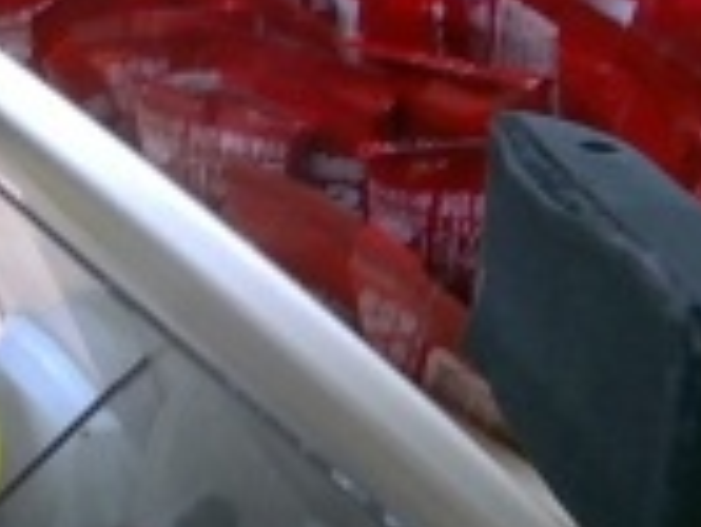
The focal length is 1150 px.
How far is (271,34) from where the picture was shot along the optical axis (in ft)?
0.524

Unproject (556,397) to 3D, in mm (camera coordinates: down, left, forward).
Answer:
(10, -15, 92)

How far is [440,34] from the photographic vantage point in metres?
0.170

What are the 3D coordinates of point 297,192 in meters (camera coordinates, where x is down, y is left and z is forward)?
(-0.009, 0.007, 0.142)

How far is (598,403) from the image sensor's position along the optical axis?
8.7 centimetres

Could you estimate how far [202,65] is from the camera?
159 mm

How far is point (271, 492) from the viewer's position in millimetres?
168

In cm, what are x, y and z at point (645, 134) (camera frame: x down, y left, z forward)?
(-1.7, -3.6, 15.4)

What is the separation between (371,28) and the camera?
17.0 centimetres

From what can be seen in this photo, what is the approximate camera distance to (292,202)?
5.62 inches

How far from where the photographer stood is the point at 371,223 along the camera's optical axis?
0.138 m

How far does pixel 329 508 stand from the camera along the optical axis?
0.163 m
